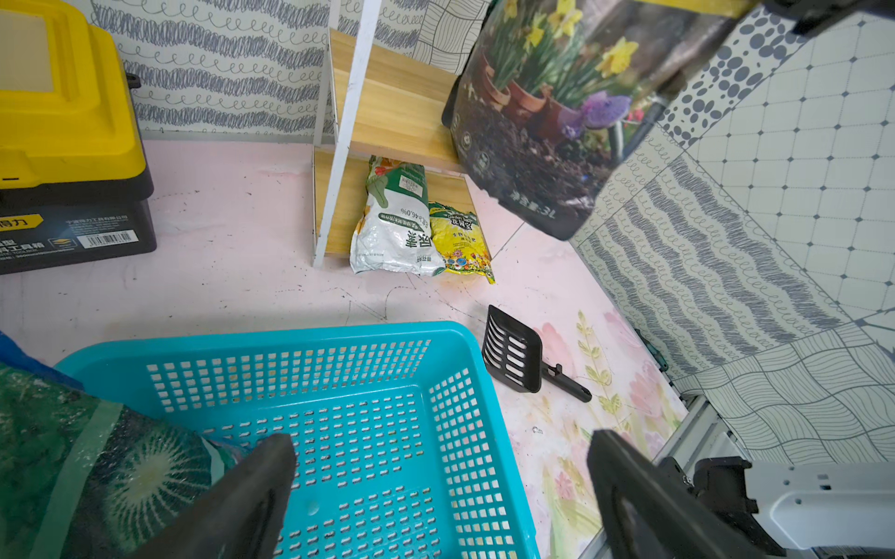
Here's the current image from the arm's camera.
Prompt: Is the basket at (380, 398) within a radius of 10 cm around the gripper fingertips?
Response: No.

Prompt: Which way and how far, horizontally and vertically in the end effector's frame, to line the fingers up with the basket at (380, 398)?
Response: 7.6 cm to the left / 22.1 cm down.

